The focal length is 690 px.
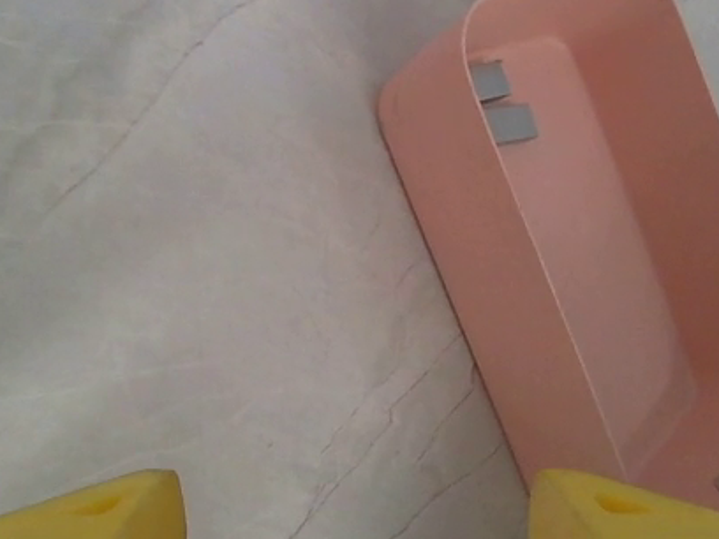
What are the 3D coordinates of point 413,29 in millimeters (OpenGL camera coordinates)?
(18, 81, -229)

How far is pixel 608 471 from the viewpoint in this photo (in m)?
0.187

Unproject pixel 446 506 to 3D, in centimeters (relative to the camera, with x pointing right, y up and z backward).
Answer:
(2.6, -6.9, -20.5)

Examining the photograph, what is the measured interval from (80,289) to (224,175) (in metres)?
0.047

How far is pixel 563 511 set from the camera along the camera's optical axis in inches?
3.20

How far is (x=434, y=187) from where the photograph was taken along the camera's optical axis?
0.646ft

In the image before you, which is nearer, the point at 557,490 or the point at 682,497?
the point at 557,490

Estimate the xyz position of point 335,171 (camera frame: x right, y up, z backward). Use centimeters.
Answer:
(-0.7, 2.8, -20.0)

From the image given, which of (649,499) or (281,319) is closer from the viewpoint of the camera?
(649,499)

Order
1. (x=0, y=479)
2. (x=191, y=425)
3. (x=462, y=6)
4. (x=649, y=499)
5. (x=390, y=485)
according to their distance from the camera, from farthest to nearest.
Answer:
(x=462, y=6)
(x=390, y=485)
(x=191, y=425)
(x=0, y=479)
(x=649, y=499)

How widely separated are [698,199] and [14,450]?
0.815ft

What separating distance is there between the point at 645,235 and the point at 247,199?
0.601 ft

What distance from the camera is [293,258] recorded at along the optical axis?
18.6 centimetres

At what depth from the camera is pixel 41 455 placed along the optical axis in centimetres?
14.1

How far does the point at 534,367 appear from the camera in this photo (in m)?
0.195

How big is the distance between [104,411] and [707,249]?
232mm

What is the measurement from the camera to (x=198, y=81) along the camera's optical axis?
177mm

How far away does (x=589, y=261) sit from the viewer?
267 millimetres

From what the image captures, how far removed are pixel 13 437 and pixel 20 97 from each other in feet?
0.238

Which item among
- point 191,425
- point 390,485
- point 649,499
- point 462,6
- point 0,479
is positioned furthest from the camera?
point 462,6

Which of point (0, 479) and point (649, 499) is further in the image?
point (0, 479)

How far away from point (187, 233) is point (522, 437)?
11.9cm

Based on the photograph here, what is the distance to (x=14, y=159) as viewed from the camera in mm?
146
